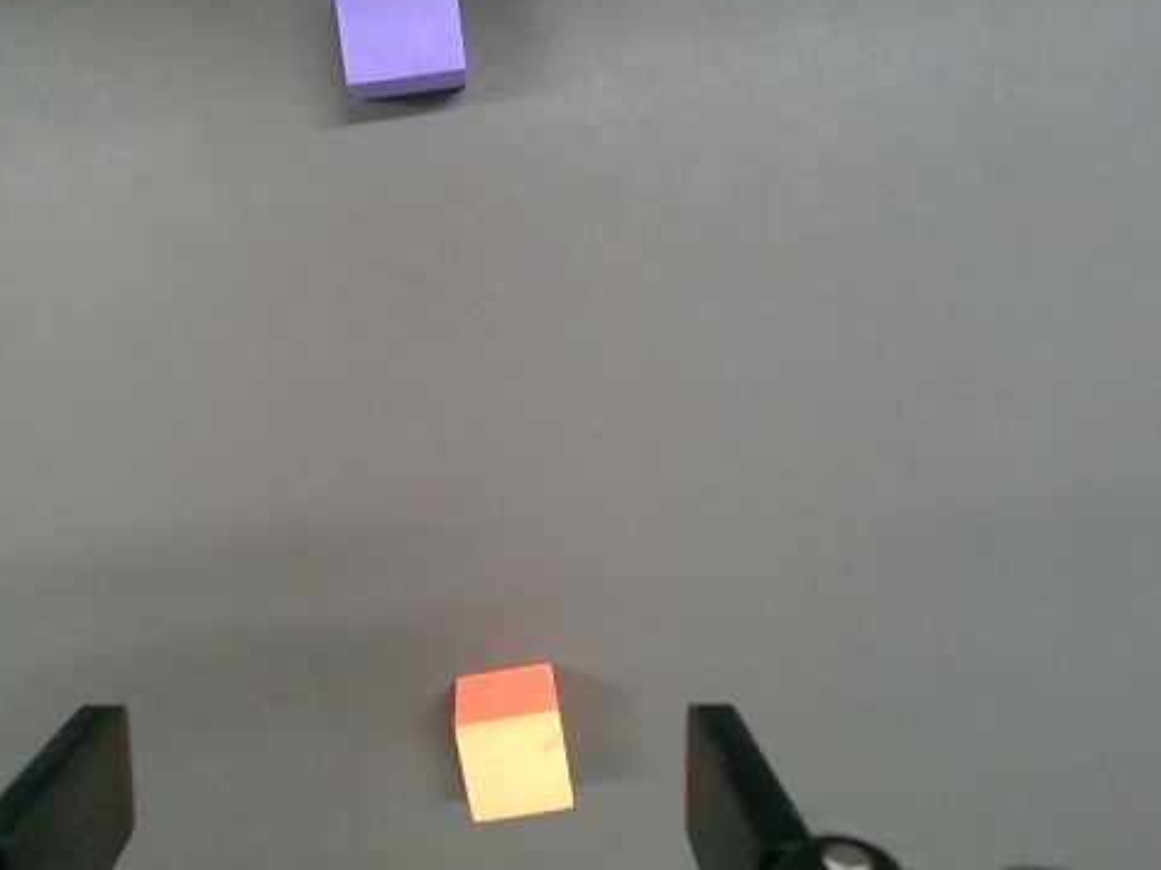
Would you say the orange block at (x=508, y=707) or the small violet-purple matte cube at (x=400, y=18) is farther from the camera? the orange block
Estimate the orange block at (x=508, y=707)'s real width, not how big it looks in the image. 6.0 centimetres
